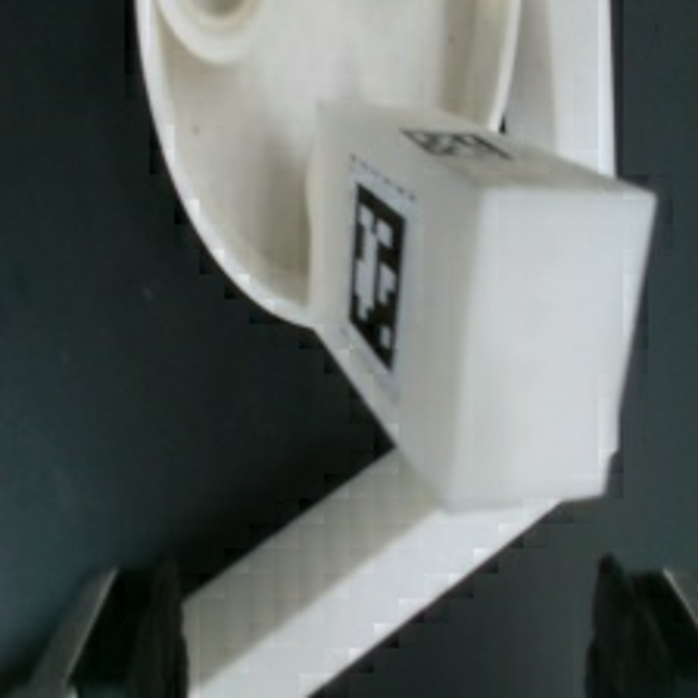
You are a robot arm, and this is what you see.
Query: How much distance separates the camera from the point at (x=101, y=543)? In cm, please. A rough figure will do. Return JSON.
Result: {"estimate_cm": 17}
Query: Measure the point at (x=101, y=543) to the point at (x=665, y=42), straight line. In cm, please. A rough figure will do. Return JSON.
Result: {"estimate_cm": 23}
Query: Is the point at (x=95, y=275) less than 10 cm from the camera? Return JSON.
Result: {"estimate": false}
